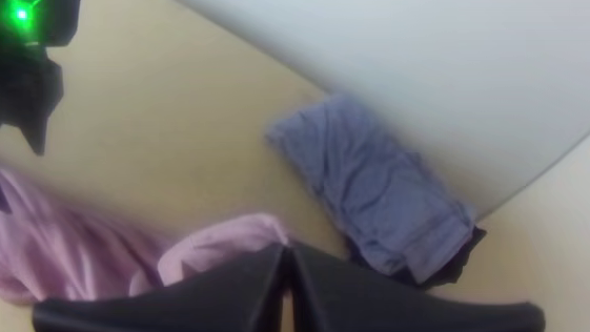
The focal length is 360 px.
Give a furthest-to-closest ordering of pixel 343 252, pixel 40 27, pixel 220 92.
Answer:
1. pixel 220 92
2. pixel 343 252
3. pixel 40 27

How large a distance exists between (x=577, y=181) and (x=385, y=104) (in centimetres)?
52.6

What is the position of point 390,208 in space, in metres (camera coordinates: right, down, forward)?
(0.121, 0.054, 0.444)

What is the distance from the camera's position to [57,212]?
0.28 m

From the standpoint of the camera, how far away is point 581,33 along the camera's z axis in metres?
0.52

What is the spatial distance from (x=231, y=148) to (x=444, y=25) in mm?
491

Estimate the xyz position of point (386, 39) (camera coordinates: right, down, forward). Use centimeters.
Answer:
(19.4, -26.7, 71.5)

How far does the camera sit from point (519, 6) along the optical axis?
0.55 m

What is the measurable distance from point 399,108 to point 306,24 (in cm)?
28.8

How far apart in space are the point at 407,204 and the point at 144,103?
1.235ft

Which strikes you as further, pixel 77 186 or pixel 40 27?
pixel 77 186

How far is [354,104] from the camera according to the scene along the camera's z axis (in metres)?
0.55

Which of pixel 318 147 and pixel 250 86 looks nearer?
pixel 318 147

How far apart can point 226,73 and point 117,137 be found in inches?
8.55

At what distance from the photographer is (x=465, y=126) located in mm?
778

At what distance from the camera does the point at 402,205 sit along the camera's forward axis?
44.7 centimetres

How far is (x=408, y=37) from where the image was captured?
69.2 cm

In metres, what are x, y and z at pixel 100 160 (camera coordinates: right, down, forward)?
(-0.233, -0.006, 0.389)

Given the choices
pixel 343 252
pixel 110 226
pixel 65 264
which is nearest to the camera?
pixel 65 264

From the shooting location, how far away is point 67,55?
0.45 meters

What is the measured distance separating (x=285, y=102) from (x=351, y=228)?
24.1 centimetres

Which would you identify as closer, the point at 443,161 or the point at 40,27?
the point at 40,27

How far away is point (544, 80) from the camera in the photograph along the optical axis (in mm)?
623
